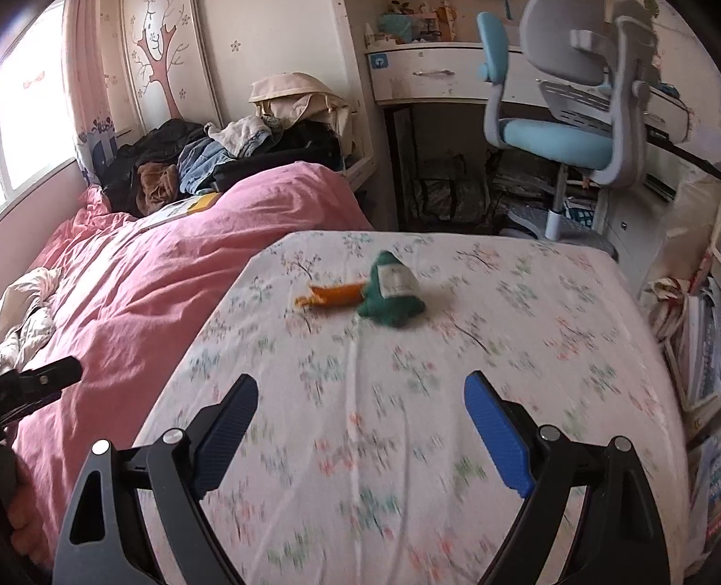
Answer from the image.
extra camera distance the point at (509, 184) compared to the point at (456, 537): 936 millimeters
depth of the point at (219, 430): 75 millimeters
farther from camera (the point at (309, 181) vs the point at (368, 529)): the point at (309, 181)
